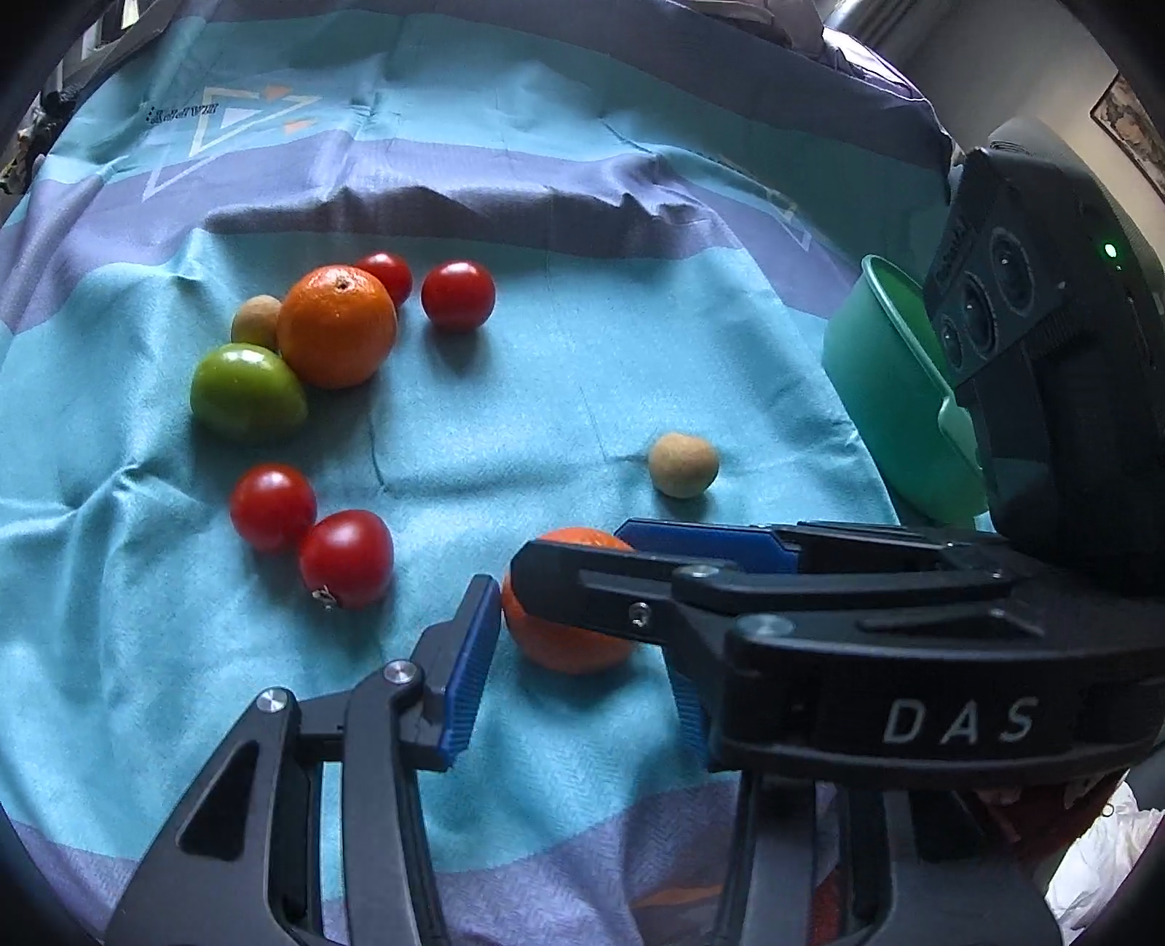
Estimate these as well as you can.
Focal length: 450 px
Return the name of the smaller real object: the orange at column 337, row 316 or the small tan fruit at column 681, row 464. small tan fruit
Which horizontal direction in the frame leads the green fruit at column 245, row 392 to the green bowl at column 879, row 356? right
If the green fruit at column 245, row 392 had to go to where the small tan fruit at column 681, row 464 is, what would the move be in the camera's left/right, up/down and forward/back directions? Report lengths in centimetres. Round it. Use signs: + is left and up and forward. [-14, -2, 5]
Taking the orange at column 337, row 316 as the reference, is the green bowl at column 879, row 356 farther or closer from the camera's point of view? farther
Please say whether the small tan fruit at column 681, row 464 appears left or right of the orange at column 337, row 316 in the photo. right
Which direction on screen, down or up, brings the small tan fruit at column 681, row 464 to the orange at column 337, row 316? up
